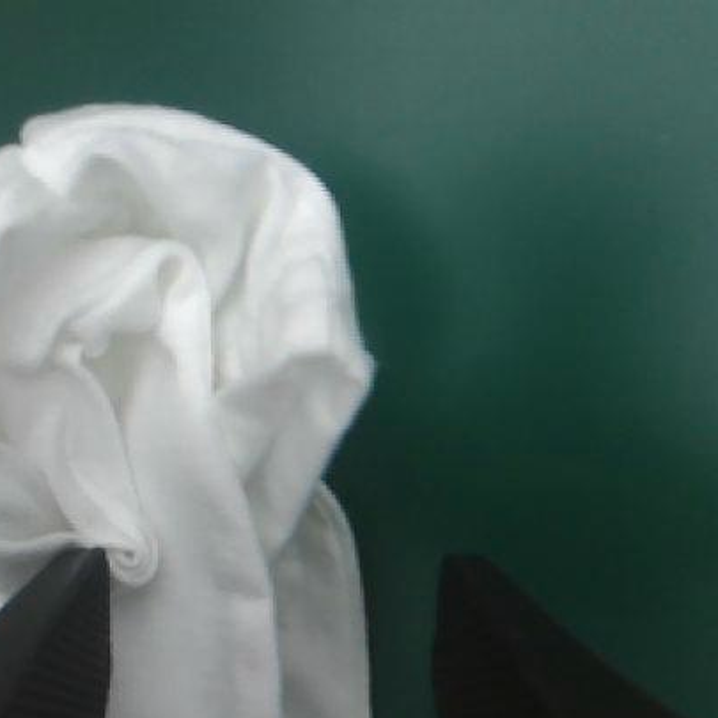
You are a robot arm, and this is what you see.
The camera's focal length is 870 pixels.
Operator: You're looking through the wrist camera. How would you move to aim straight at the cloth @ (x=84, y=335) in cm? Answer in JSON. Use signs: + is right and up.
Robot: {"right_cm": -2, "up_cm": 4}
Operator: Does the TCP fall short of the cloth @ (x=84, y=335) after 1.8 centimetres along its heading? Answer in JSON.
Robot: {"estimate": false}
